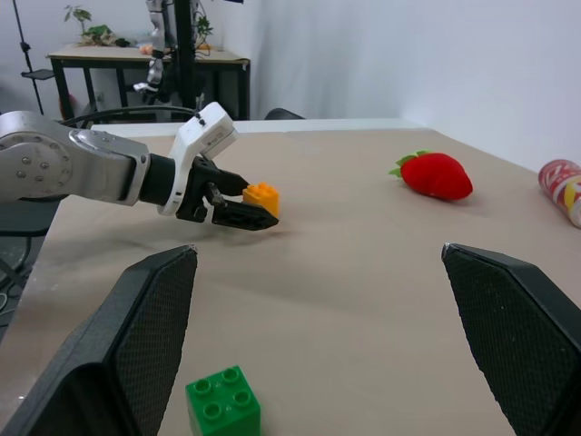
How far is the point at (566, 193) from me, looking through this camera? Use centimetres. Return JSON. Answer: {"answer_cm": 46.8}
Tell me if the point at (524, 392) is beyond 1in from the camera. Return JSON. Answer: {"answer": true}
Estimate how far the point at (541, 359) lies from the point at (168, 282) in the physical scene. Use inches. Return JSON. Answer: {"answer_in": 2.9}
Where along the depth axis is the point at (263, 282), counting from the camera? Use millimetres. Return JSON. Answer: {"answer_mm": 318}
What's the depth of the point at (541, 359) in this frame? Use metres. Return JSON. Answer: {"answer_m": 0.064}
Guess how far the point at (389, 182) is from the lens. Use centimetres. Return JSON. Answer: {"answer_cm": 54.8}
